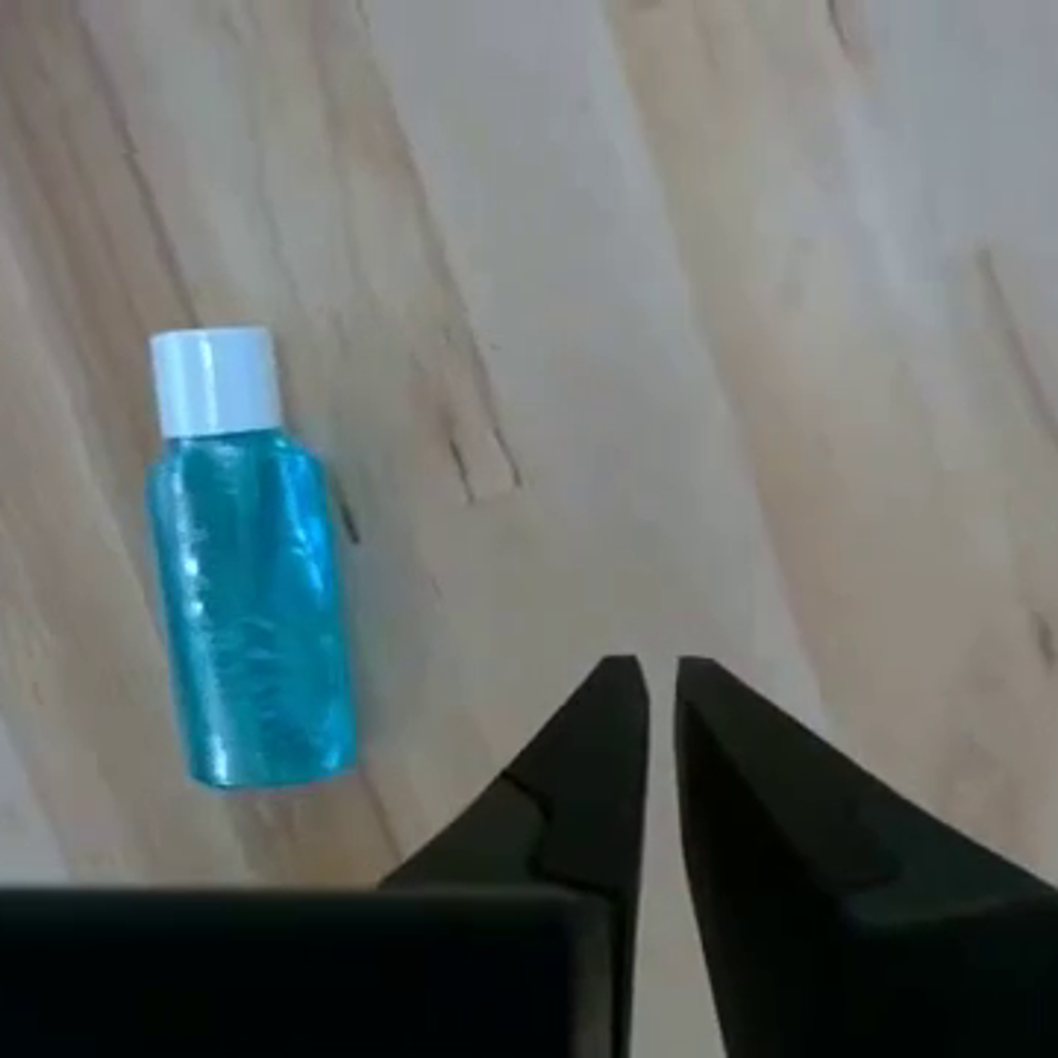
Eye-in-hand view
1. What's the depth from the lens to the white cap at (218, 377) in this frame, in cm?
Approximately 17.8cm.
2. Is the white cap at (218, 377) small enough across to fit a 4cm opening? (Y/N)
Y
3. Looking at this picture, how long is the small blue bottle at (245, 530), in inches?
Looks like 3.5in.
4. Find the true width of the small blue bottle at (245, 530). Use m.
About 0.034m.
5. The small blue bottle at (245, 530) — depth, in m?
I'd estimate 0.183m.
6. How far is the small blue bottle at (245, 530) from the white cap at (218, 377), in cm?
Somewhere around 2.9cm.
